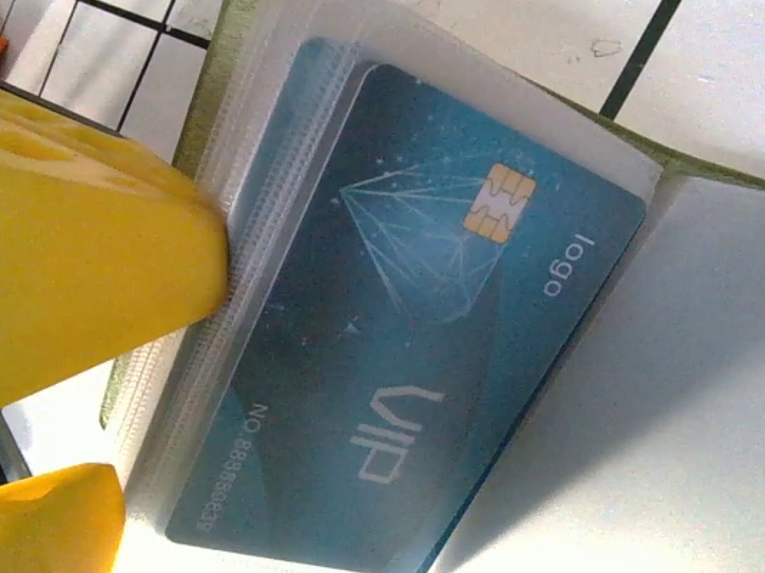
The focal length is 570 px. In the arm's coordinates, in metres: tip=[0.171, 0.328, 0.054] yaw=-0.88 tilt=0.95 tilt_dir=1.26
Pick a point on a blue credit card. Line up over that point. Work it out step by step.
Blue credit card: at (420, 347)
Spot straight below the gripper: (408, 484)
Error right in the image ≈ 0.012 m
Error up in the image ≈ 0.022 m
Image right, in the arm's axes = (cos(yaw), sin(yaw)) = (cos(-0.88), sin(-0.88)) = (0.637, -0.771)
Image up, in the arm's axes = (-sin(yaw), cos(yaw)) = (0.771, 0.637)
Move = error right · image right + error up · image up = 0.012 · (0.637, -0.771) + 0.022 · (0.771, 0.637) = (0.025, 0.005) m
Target = tip + move = (0.171, 0.328) + (0.025, 0.005) = (0.196, 0.333) m
Length of the move = √(0.025² + 0.005²) = 0.025 m
Lined up already (within 0.02 m)? 0.025 ≥ 0.02, so no
